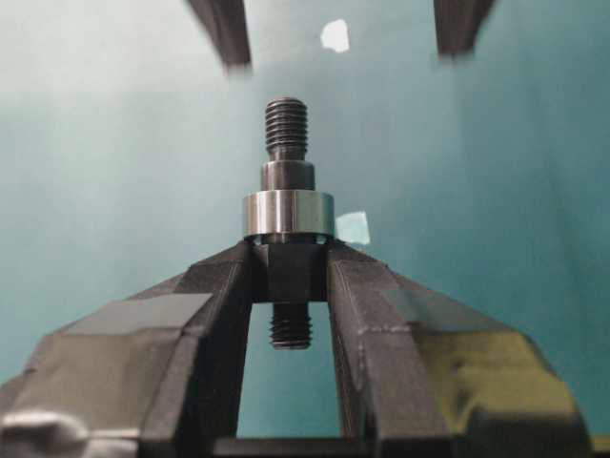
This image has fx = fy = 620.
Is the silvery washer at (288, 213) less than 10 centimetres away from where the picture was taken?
no
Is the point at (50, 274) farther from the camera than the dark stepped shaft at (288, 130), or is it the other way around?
the point at (50, 274)
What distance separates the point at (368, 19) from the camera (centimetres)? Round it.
27 centimetres
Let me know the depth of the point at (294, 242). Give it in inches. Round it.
6 inches
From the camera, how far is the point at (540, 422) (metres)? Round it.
0.06 metres
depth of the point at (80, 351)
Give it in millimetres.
74 millimetres
